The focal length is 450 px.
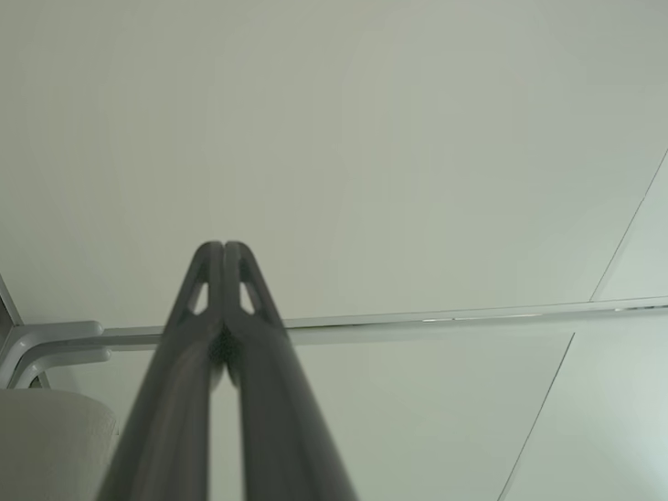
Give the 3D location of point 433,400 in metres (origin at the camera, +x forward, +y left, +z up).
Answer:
(1.084, -0.216, -0.335)

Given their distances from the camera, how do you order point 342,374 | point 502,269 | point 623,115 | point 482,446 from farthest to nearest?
1. point 482,446
2. point 342,374
3. point 502,269
4. point 623,115

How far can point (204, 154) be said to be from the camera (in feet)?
2.16

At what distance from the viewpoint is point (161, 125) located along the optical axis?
24.31 inches

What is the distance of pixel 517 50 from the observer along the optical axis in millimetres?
671

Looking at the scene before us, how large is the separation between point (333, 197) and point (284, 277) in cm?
18.0

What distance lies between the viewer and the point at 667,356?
1.11 metres

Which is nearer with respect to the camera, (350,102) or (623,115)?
(350,102)

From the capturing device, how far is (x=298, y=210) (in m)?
0.75

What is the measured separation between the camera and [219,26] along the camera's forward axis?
562 mm

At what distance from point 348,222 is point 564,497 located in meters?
1.16

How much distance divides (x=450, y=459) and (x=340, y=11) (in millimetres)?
1090

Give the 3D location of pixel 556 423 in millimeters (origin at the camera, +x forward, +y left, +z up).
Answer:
(1195, -516, -407)

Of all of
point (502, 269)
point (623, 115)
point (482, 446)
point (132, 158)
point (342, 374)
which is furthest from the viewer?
point (482, 446)

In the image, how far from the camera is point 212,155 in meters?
0.66

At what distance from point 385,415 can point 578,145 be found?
681mm

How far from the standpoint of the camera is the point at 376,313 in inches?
35.89

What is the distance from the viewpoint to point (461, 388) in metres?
1.07

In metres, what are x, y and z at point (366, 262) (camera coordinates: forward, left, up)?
(0.838, -0.057, -0.021)

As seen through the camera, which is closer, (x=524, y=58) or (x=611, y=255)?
(x=524, y=58)

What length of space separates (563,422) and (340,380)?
0.57 meters

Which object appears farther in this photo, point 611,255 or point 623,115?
point 611,255

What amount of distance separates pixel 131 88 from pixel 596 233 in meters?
0.82
